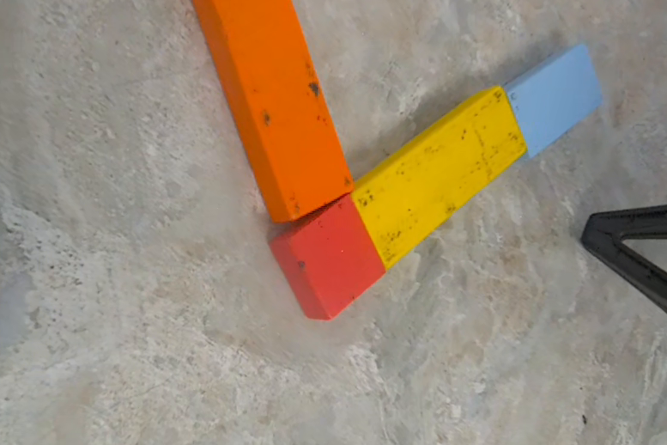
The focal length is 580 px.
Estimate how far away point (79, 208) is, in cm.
17.3
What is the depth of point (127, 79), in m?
0.181
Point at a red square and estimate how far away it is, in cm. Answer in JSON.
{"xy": [326, 255], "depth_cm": 19.5}
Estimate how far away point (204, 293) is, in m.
0.190
